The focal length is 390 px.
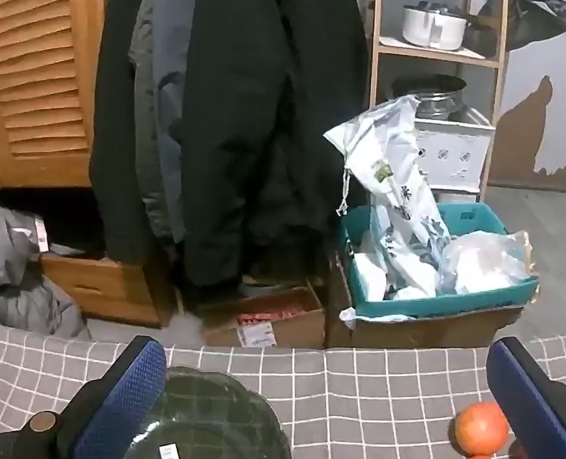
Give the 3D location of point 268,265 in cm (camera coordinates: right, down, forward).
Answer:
(-3.9, 9.6, 104.3)

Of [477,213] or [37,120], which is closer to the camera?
[37,120]

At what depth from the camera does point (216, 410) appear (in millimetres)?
417

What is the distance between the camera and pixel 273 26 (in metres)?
0.555

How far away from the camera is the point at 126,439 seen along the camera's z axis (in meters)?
0.082

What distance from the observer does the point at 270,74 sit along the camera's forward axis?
57.4 centimetres

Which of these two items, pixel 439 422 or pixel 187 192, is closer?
pixel 439 422

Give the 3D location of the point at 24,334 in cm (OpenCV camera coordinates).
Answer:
(-40.5, 16.1, 48.8)

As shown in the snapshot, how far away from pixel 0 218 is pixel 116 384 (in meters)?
0.894

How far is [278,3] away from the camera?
566 mm

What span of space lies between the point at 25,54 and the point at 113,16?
24.4 centimetres

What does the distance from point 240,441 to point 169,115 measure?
0.480 metres

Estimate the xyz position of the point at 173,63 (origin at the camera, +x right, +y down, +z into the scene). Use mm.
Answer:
(-176, -256, 550)

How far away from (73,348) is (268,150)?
1.566 feet

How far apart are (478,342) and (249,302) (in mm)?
516

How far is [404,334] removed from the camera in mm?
646

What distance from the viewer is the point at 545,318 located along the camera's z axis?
986mm

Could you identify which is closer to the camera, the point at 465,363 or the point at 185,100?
the point at 465,363

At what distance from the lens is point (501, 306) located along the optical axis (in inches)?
24.62

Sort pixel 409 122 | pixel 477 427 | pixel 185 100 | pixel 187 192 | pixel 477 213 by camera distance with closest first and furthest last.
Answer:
pixel 477 427
pixel 185 100
pixel 187 192
pixel 409 122
pixel 477 213

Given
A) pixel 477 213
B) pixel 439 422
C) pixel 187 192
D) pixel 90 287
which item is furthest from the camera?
pixel 90 287

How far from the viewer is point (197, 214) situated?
2.058 feet

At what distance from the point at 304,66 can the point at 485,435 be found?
59.1 centimetres
